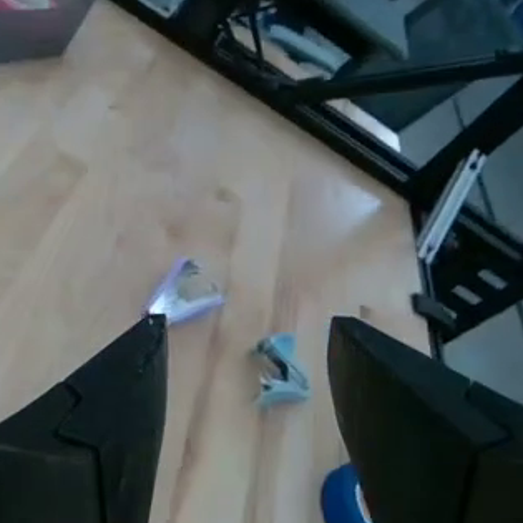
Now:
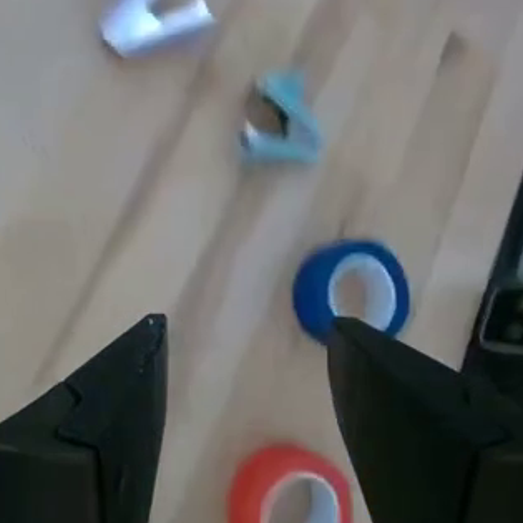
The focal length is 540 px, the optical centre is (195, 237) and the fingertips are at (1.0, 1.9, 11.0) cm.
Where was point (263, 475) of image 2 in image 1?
out of view
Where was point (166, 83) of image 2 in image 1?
[193, 349]
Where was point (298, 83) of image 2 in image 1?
[287, 340]
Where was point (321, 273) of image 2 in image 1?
[342, 488]
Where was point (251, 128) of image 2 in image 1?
[261, 376]
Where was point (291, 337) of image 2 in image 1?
out of view
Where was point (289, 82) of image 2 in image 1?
[281, 338]
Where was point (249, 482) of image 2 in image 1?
out of view
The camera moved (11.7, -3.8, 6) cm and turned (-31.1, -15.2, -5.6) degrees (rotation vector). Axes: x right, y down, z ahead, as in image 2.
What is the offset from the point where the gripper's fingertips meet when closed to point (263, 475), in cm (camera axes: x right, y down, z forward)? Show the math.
Same point in image 1: out of view, so can't triangulate
Estimated depth: about 26.3 cm
Right of the camera = (x - centre x) * depth / focal length = (263 - 195) * 26.3 / 540 = 3.3 cm
Down from the camera = (y - centre y) * depth / focal length = (475 - 237) * 26.3 / 540 = 11.6 cm
Offset = (right, down, depth) - fingertips = (3.3, 11.6, 26.3) - (1.0, 1.9, 11.0) = (2.3, 9.7, 15.3) cm
Is that point where the fingertips would close? no
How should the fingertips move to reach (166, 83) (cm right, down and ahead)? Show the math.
Same point in image 1: (193, 349)
Lens distortion: small
Without the rotation = (193, 349) rotated by (31.1, 15.2, 5.6) degrees = (349, 51)
Shift in x = 349 - 166 = 183 px
Pixels from centre = 349 - 195 = 154 px
Depth = (focal length * move right - pixels from centre * move ahead) / shift = (540 * 11.7 - 154 * 6) / 183 = (6318 - 924) / 183 = 5394 / 183 = 29.5 cm
Right of the camera = (x - centre x) * depth / focal length = (166 - 195) * 29.5 / 540 = -1.6 cm
Down from the camera = (y - centre y) * depth / focal length = (83 - 237) * 29.5 / 540 = -8.4 cm
Offset = (right, down, depth) - fingertips = (-1.6, -8.4, 29.5) - (1.0, 1.9, 11.0) = (-2.6, -10.3, 18.5) cm
Is that point where the fingertips would close? no
